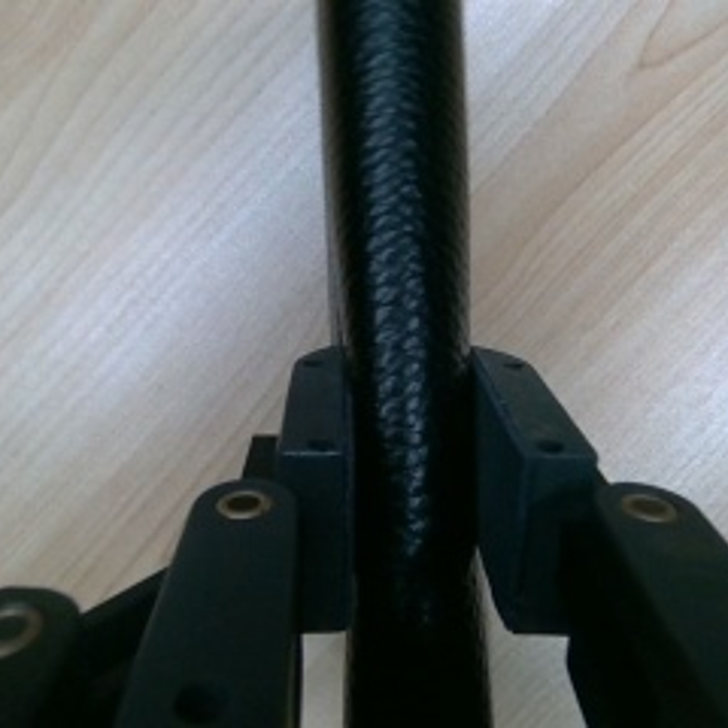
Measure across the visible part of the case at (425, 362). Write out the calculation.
Real size ≈ 1.8 cm
Edges: (347, 366), (469, 361)
Size in pixels = √((469 − 347)² + (366 − 361)²) = 122 px
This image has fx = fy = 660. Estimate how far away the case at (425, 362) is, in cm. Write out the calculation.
Distance = focal length × real size ÷ size in pixels = 660 × 1.8 ÷ 122 = 9.7 cm
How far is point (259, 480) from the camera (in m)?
0.078
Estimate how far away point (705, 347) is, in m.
0.170
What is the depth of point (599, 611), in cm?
6.6
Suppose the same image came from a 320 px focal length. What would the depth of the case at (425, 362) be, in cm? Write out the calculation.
Distance = focal length × real size ÷ size in pixels = 320 × 1.8 ÷ 122 = 4.7 cm
